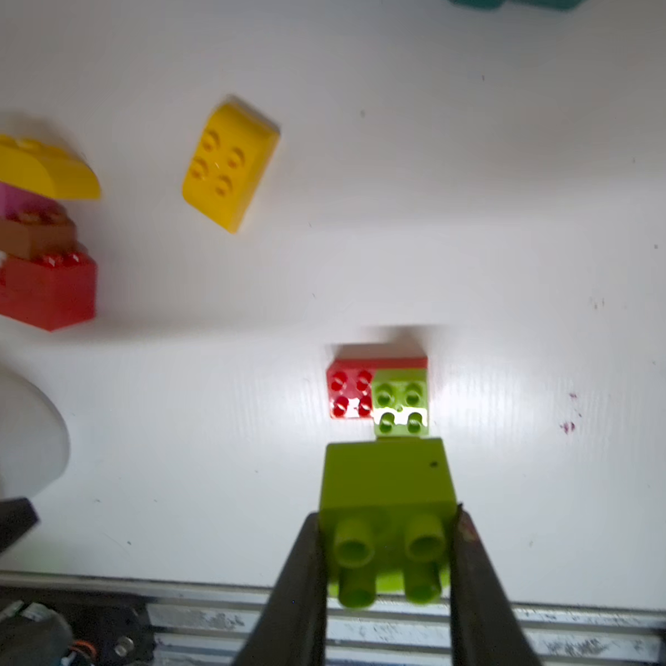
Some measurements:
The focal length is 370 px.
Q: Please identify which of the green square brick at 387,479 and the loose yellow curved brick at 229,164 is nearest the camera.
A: green square brick
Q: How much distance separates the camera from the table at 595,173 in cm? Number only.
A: 21.1
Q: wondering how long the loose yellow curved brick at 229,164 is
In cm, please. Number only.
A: 6.6
